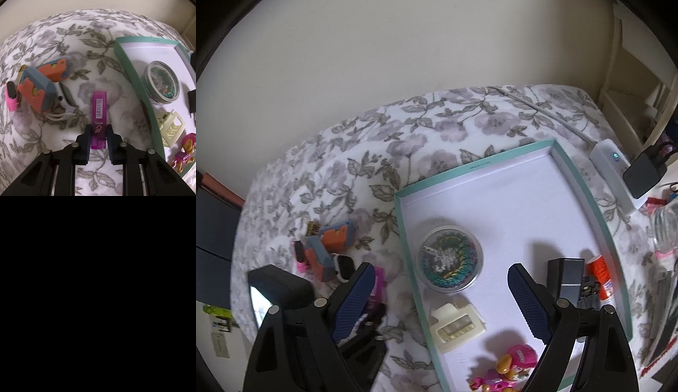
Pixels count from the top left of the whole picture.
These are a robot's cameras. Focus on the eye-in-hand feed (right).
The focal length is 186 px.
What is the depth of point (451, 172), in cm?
22.3
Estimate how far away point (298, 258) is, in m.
0.227
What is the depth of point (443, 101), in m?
0.320
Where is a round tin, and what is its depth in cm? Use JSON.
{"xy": [451, 259], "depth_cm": 18.2}
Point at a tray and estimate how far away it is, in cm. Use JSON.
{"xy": [407, 241], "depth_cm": 21.4}
